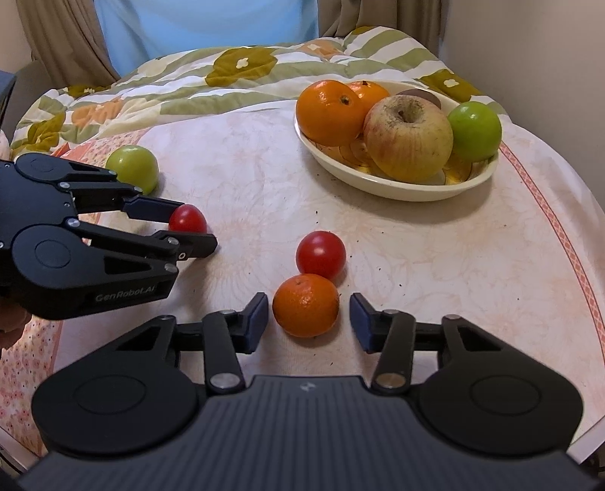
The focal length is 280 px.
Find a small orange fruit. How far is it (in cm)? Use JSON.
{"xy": [305, 302], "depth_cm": 12.8}
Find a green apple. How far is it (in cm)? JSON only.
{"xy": [475, 125], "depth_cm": 18.9}
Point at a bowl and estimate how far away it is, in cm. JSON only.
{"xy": [373, 183], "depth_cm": 19.1}
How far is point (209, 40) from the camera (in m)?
1.138
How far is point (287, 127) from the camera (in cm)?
29.4
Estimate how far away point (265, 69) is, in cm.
75.6
